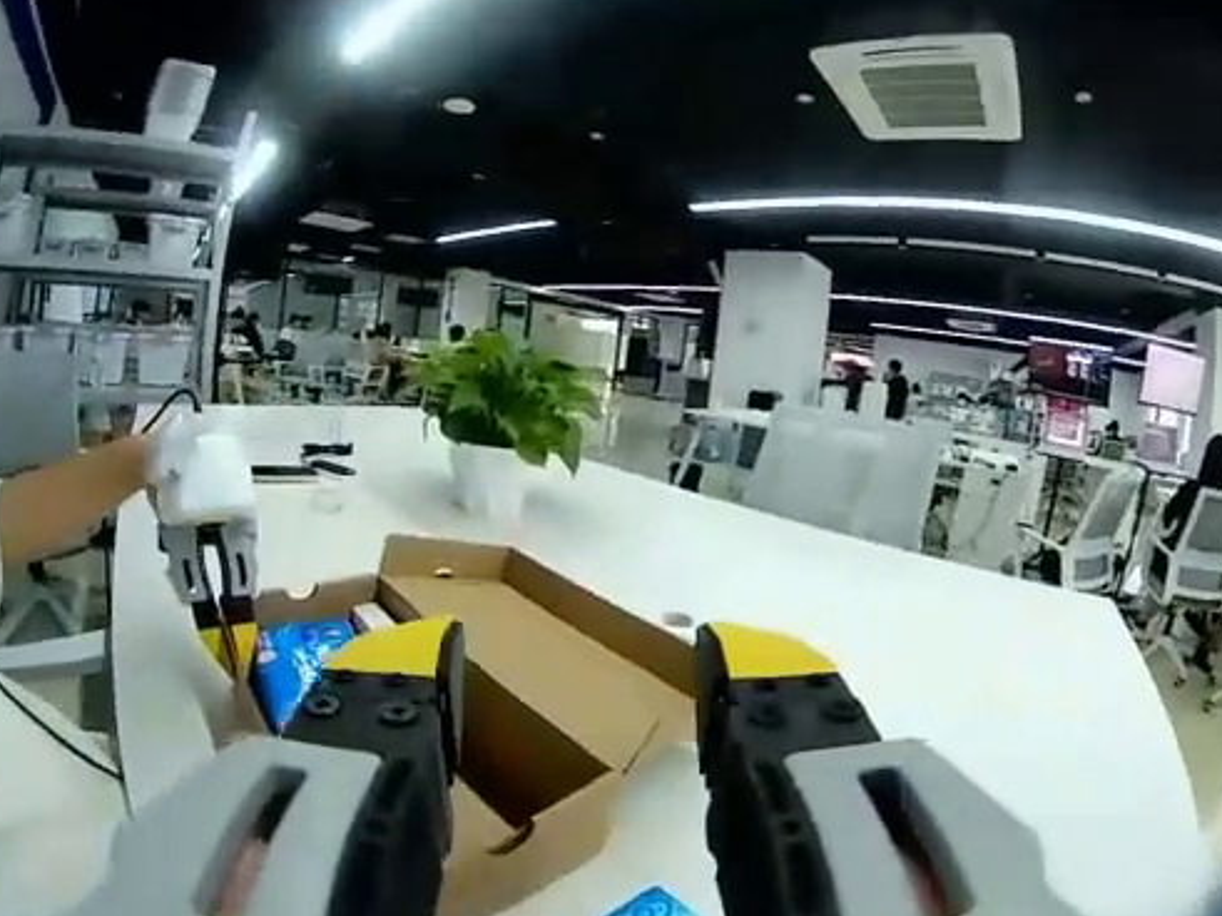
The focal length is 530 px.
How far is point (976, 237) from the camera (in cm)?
349.5
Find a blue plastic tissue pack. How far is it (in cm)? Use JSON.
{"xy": [289, 650], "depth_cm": 33.3}
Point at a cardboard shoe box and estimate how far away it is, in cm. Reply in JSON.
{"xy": [578, 688], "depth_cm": 33.1}
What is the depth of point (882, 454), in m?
1.047
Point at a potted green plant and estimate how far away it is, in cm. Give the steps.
Position in the image: (511, 406)
Edge pixels: (448, 440), (591, 388)
Apparent span = √((591 - 448)² + (440 - 388)²) = 152 px
True span ≈ 26.6 cm
Depth = focal length × true span / apparent span = 530 × 26.6 / 152 = 92.8 cm
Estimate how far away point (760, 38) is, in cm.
196.1
